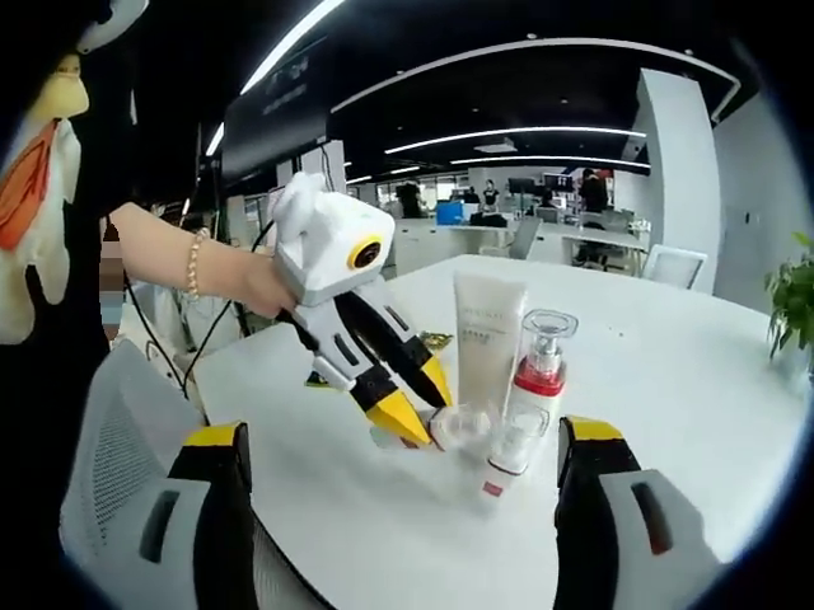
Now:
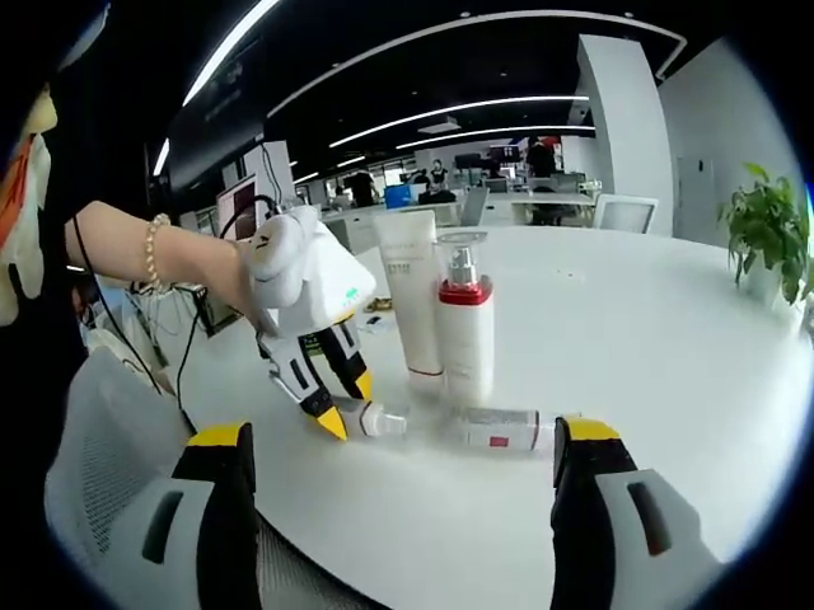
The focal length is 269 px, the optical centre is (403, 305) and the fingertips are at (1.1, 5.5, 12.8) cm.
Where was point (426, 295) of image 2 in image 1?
[501, 372]
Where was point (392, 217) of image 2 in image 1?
[473, 273]
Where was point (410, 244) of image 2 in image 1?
[493, 314]
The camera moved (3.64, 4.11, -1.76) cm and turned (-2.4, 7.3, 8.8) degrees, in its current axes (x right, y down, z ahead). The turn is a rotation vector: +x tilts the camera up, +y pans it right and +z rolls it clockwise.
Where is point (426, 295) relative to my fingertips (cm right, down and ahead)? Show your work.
Match in image 1: (501, 372)
Lens distortion: small
With the camera's turn undone = (501, 372) rotated by (2.4, -7.3, -8.8) degrees = (471, 345)
Shift in y = 345 - 295 = 50 px
Pixels from centre = 345 - 305 = 40 px
Depth = (focal length × move down - pixels from centre × move ahead) / shift = (269 × 4.11 - 40 × (-1.76)) / 50 = (1105.59 - (-70.4)) / 50 = 1175.99 / 50 = 23.5 cm
Right of the camera = (x - centre x) × depth / focal length = (426 - 403) × 23.5 / 269 = 2.0 cm
Down from the camera = (y - centre y) × depth / focal length = (295 - 305) × 23.5 / 269 = -0.9 cm
From the fingertips = (right, down, depth) - fingertips = (2.0, -0.9, 23.5) - (1.1, 5.5, 12.8) = (0.9, -6.4, 10.7) cm
Would the fingertips close on that exact spot? no
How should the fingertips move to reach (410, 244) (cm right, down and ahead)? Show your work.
Match in image 1: (493, 314)
Lens distortion: small
With the camera's turn undone = (493, 314) rotated by (2.4, -7.3, -8.8) degrees = (456, 292)
Shift in y = 292 - 244 = 48 px
Pixels from centre = 292 - 305 = -13 px
Depth = (focal length × move down - pixels from centre × move ahead) / shift = (269 × 4.11 - (-13) × (-1.76)) / 48 = (1105.59 - 22.88) / 48 = 1082.71 / 48 = 22.6 cm
Right of the camera ≈ 0.6 cm
Down from the camera ≈ -5.3 cm
From the fingertips = (right, down, depth) - fingertips = (0.6, -5.3, 22.6) - (1.1, 5.5, 12.8) = (-0.5, -10.8, 9.8) cm
Would the fingertips close on that exact spot? no
